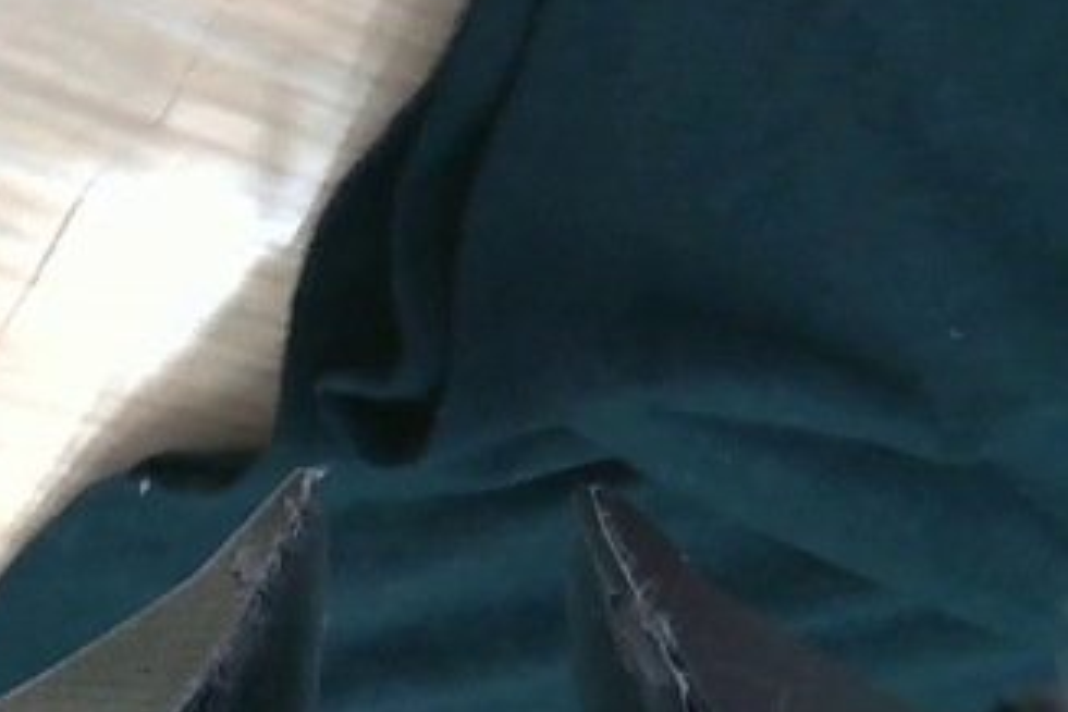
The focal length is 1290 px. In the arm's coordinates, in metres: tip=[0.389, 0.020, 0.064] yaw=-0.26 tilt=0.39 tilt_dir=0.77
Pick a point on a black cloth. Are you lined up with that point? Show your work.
Black cloth: pixel (883, 187)
Spot straight below the gripper: (395, 315)
Gap right in the picture ≈ 0.076 m
Gap up in the picture ≈ 0.012 m
Picture right, in the arm's axes = (cos(yaw), sin(yaw)) = (cos(-0.26), sin(-0.26)) = (0.966, -0.257)
Picture up, in the arm's axes = (-sin(yaw), cos(yaw)) = (0.257, 0.966)
Move = gap right × picture right + gap up × picture up = 0.076 × (0.966, -0.257) + 0.012 × (0.257, 0.966) = (0.076, -0.008) m
New position = tip + move = (0.389, 0.020) + (0.076, -0.008) = (0.465, 0.012) m
Distance to move = √(0.076² + (-0.008)²) = 0.076 m
Lined up (within 0.02 m)? 0.076 ≥ 0.02, so no
